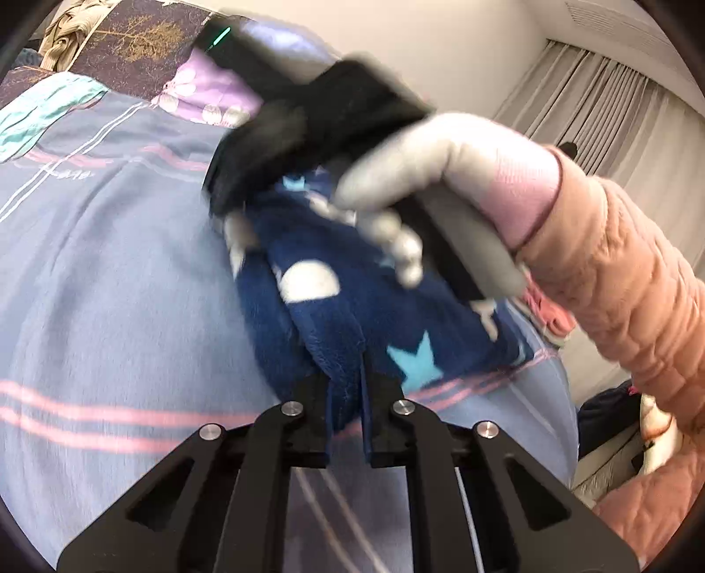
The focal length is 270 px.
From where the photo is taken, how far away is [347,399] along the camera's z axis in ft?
0.405

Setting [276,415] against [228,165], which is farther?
[228,165]

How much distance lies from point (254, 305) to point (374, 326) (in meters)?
0.071

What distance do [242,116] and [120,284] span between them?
892 millimetres

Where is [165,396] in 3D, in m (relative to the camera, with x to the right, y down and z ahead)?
(-0.088, 0.052, 0.099)

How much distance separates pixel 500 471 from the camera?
0.048 meters

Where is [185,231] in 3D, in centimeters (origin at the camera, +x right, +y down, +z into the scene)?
(-13.6, -4.6, 19.3)

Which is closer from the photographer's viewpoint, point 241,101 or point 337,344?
point 337,344

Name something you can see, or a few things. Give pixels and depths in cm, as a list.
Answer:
- navy star-print fleece garment [352,317]: 14.1 cm

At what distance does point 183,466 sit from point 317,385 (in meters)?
0.057

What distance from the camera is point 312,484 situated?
105 millimetres

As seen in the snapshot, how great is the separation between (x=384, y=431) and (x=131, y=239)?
0.205m

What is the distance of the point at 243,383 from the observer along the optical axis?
5.16 inches

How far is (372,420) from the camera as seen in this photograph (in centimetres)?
7.7

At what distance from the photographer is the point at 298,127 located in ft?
0.289

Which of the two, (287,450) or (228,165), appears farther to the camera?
(228,165)

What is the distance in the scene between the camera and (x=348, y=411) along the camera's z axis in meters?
0.125

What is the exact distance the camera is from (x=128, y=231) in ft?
0.504
